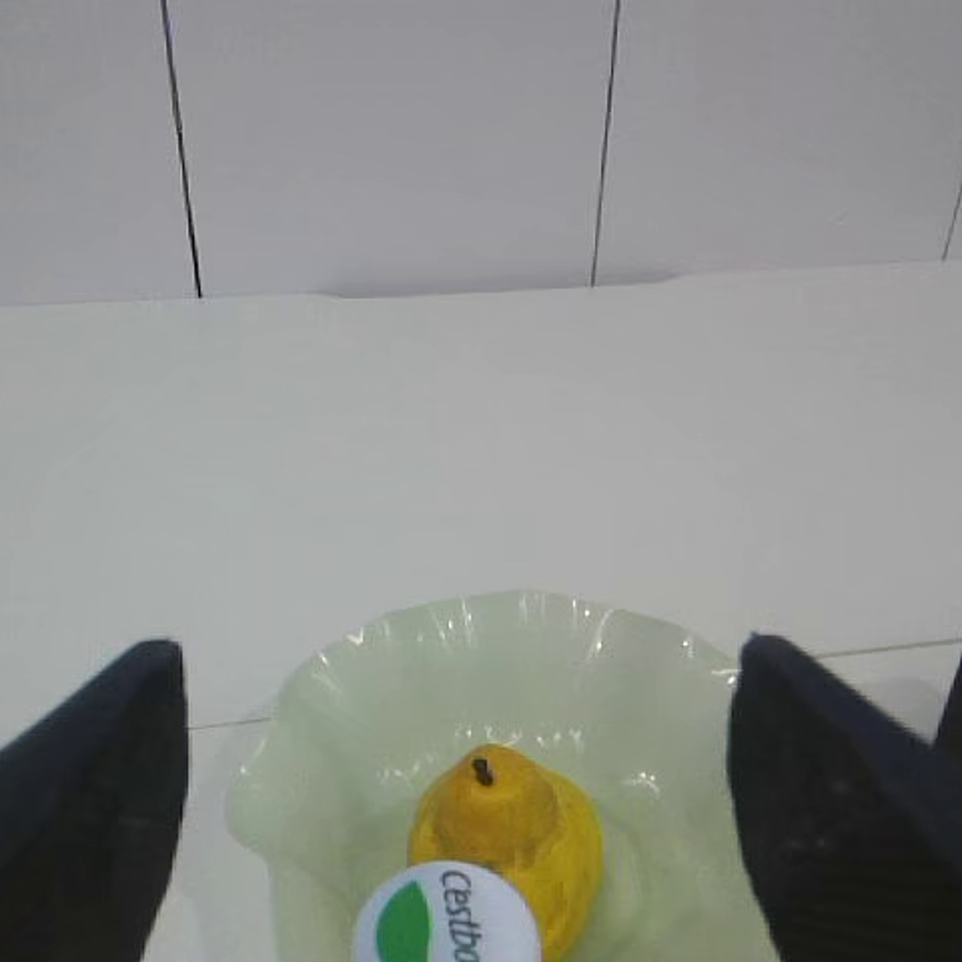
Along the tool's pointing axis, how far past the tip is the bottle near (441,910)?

2.7 cm

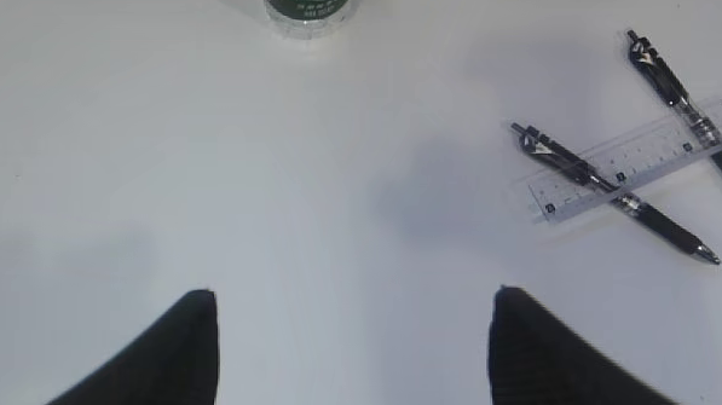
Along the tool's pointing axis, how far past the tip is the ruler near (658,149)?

26.9 cm

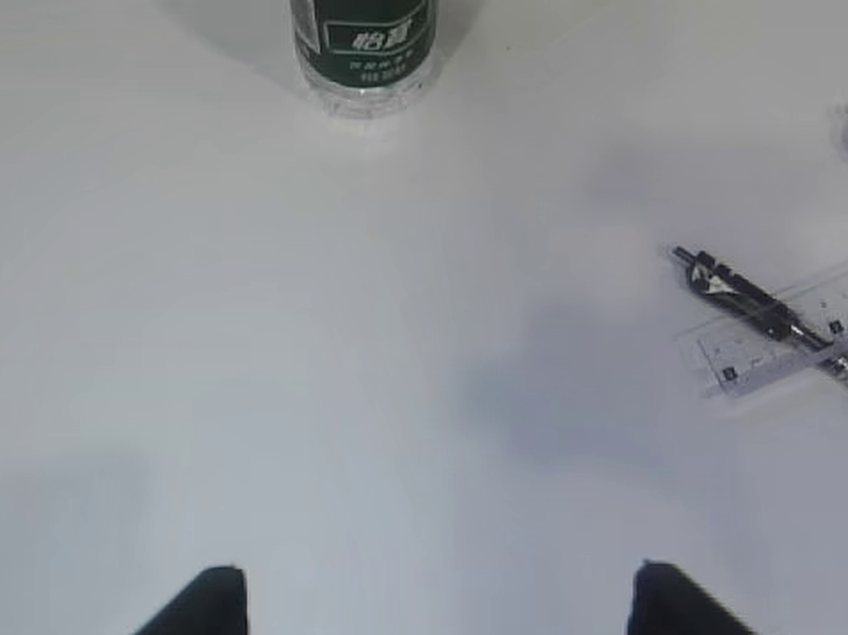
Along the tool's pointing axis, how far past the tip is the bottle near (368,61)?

26.9 cm

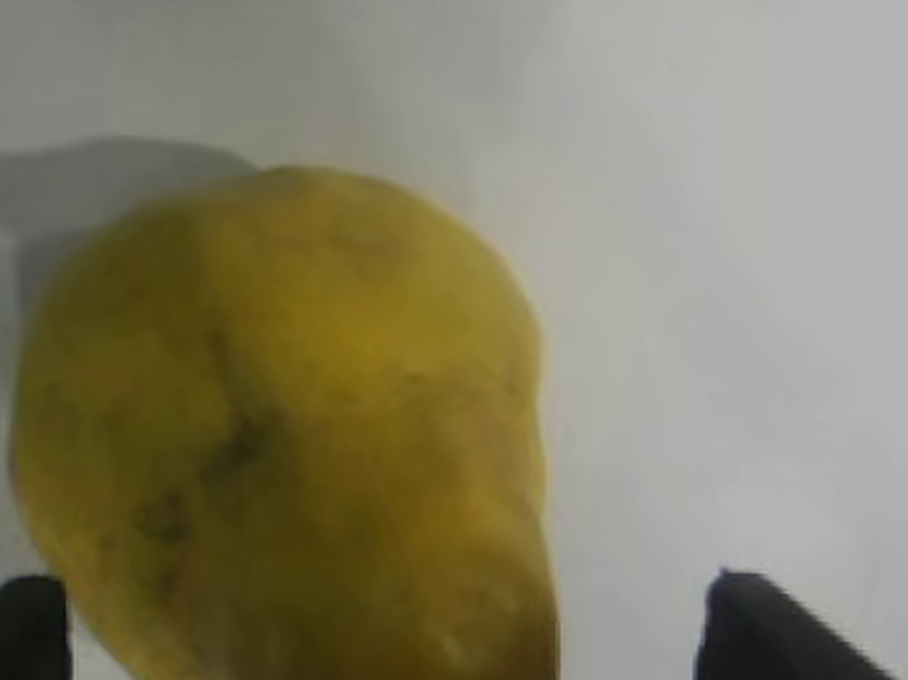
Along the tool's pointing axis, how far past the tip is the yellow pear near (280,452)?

0.7 cm

